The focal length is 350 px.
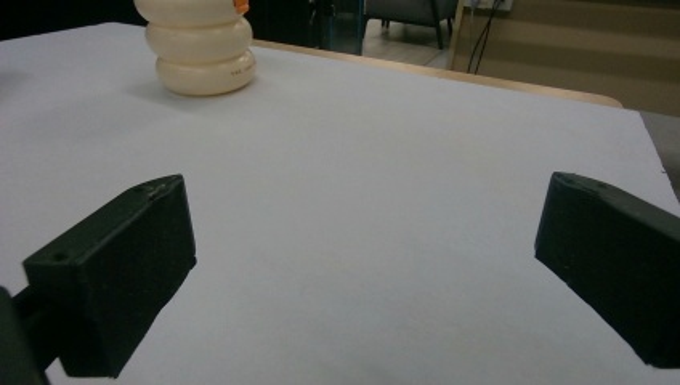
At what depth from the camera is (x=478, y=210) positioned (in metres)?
0.214

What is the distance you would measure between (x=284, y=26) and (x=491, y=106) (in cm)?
140.1

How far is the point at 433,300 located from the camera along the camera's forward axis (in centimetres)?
16.2

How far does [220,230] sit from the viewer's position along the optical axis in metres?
0.199

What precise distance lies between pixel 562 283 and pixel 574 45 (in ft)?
4.603

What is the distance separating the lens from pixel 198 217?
0.684 ft

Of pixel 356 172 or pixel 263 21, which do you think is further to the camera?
pixel 263 21

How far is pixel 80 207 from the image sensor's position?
21.4cm

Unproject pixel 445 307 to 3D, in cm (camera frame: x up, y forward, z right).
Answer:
(-5.3, 15.9, 4.8)

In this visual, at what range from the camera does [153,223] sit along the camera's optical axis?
7.1 centimetres

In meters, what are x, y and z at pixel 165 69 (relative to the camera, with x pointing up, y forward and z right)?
(0.122, 0.345, -0.173)

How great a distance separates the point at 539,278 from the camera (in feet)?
0.565

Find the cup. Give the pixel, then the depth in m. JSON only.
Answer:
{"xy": [201, 48], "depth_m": 0.325}

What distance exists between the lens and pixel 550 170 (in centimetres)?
24.8

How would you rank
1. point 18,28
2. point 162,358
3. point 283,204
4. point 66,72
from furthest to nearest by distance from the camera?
point 18,28
point 66,72
point 283,204
point 162,358

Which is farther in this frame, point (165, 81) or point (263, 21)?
point (263, 21)

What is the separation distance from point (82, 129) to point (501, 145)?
351mm

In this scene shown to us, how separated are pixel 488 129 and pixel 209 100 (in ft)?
0.875
